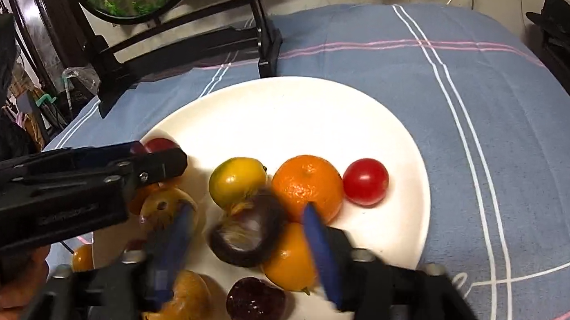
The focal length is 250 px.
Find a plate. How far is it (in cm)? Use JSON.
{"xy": [277, 119], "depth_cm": 23.9}
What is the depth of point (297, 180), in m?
0.143
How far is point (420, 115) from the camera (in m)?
0.185
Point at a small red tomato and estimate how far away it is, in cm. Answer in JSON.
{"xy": [366, 176], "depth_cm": 14.1}
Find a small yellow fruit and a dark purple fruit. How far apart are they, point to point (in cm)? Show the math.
Small yellow fruit: at (236, 178), depth ≈ 16.5 cm
Dark purple fruit: at (255, 303), depth ≈ 11.0 cm
Difference in the image plane ≈ 6.0 cm
Depth difference = 16.5 - 11.0 = 5.5 cm
Distance = √(difference in the image plane² + depth difference²) = √(6.0² + 5.5²) = 8.1 cm
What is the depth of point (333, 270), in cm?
7.2
